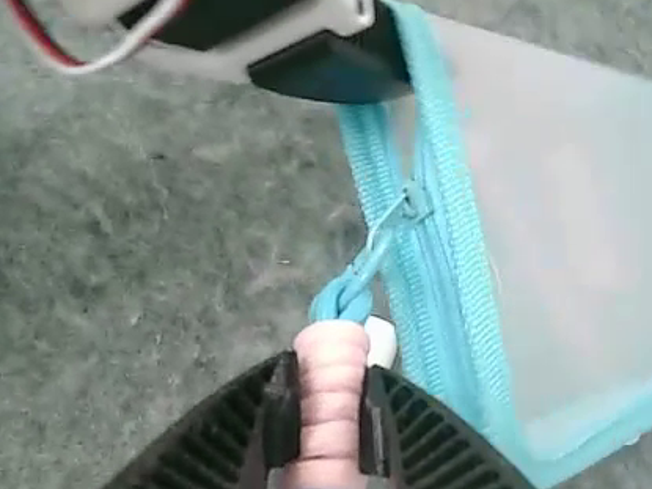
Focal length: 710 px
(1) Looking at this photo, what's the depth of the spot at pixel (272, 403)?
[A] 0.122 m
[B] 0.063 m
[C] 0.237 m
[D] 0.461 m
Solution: [A] 0.122 m
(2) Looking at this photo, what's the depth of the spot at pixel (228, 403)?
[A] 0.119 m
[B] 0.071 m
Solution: [A] 0.119 m
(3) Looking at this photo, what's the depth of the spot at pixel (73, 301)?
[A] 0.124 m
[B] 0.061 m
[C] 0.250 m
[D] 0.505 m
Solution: [C] 0.250 m
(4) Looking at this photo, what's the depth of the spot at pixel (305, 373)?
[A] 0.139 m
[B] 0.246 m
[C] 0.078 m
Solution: [A] 0.139 m
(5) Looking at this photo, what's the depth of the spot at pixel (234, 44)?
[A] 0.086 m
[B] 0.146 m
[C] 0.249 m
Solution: [B] 0.146 m
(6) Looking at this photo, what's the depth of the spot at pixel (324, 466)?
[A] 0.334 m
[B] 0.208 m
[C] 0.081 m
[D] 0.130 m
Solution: [D] 0.130 m
